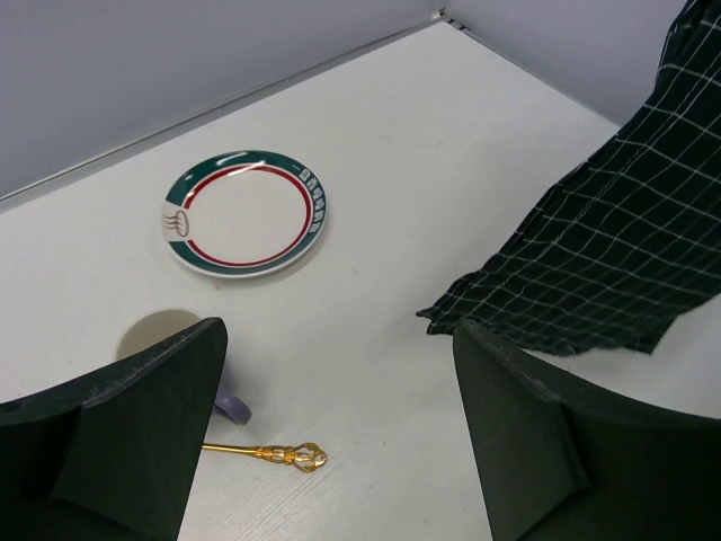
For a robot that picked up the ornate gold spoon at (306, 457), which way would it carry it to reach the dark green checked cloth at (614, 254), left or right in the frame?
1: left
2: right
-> 2
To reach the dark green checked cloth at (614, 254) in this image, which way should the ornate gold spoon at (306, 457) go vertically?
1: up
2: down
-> 1
